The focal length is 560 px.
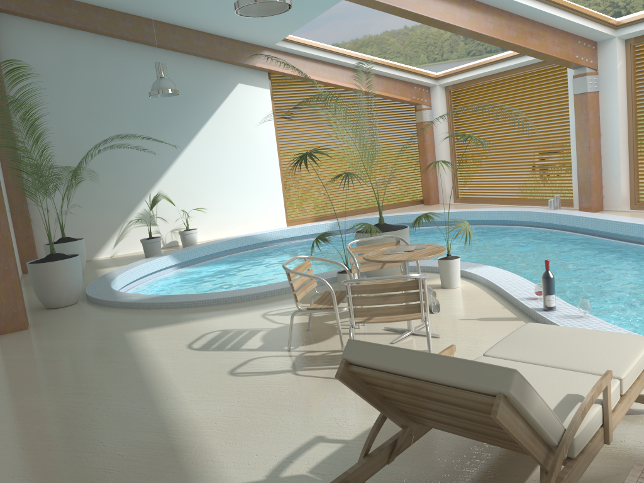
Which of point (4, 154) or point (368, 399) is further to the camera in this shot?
point (4, 154)

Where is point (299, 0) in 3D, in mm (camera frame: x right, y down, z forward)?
(-394, -4143, 9580)

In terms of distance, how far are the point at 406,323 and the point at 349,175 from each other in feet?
5.36

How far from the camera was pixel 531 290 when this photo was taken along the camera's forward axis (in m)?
5.41

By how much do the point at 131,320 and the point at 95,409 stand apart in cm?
246

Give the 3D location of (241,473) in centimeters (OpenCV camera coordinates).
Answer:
(-42, 122, 292)

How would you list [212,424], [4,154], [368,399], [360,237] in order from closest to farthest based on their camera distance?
[368,399]
[212,424]
[360,237]
[4,154]

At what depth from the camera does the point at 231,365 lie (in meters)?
4.53

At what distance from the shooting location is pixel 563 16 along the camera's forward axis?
909 centimetres

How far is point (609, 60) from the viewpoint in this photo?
32.3 feet

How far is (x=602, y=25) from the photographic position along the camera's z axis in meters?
9.50

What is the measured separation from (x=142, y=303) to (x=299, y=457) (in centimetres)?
438

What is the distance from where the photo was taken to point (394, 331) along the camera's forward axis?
493 cm

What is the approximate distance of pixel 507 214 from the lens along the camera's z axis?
11.5 meters

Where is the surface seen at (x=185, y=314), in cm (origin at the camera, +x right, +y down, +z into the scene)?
(-154, 83, 633)

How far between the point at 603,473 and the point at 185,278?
27.0 feet

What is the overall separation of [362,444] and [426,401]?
113 centimetres

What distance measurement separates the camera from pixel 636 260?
296 inches

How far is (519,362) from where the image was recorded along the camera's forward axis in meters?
2.87

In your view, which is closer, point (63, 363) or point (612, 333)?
point (612, 333)

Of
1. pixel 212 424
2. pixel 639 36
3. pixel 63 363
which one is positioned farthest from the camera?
pixel 639 36

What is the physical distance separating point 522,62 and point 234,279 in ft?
24.6

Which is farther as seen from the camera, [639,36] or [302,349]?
[639,36]
